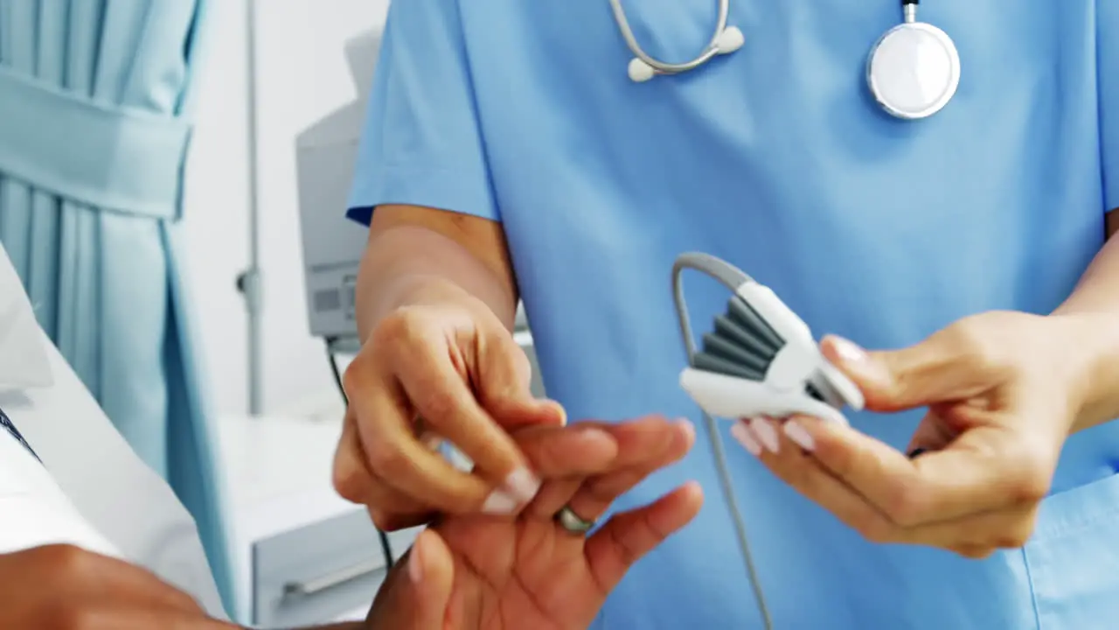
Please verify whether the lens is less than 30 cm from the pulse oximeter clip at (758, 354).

no

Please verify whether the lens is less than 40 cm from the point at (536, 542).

no

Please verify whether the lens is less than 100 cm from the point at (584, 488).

yes

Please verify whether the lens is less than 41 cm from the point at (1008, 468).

no

